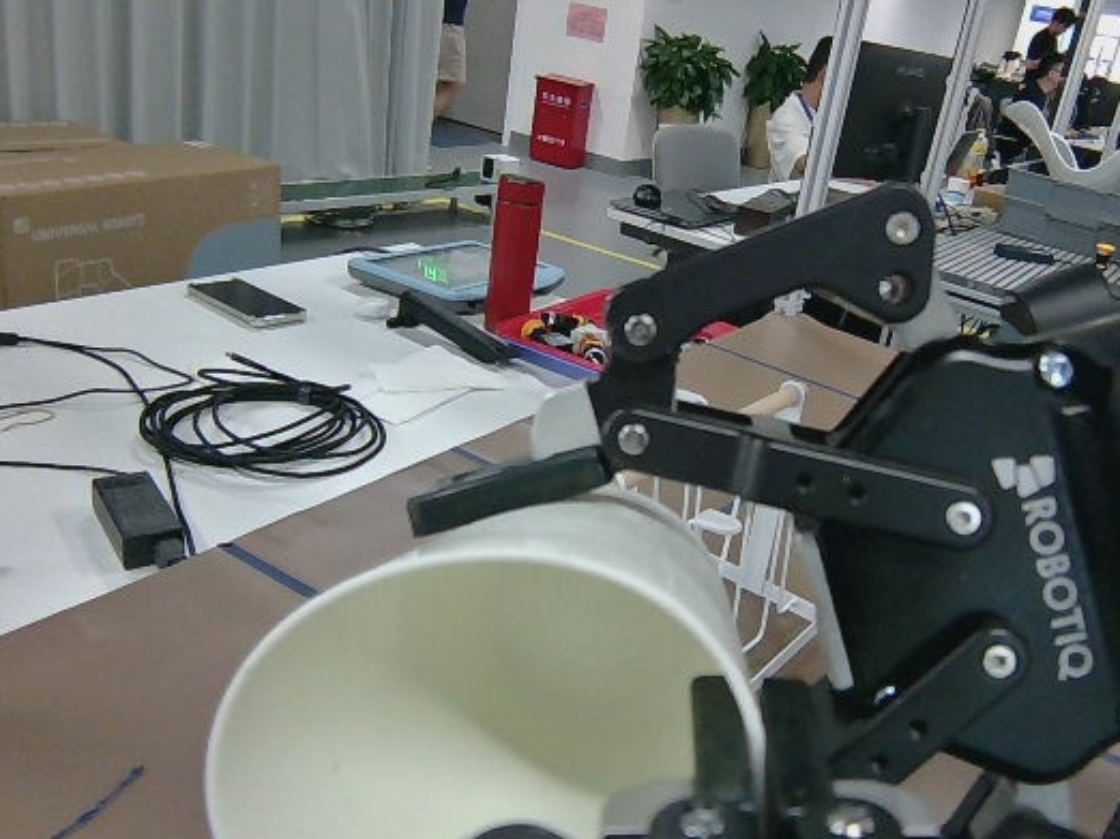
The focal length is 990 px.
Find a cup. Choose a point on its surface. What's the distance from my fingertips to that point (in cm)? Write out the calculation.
Where the fingertips would meet: at (764, 738), depth ≈ 16.0 cm
Cup: at (494, 679), depth ≈ 20.6 cm
Forward = object depth - fingertip depth = 20.6 - 16.0 = 4.6 cm
Right of the fingertips ≈ -5.2 cm
Down from the fingertips ≈ 0.4 cm
Distance = √(forward² + right² + down²) = √(4.6² + (-5.2)² + 0.4²) = 7.0 cm
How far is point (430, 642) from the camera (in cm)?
19.5
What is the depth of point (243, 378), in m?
1.125
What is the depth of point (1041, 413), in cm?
17.3
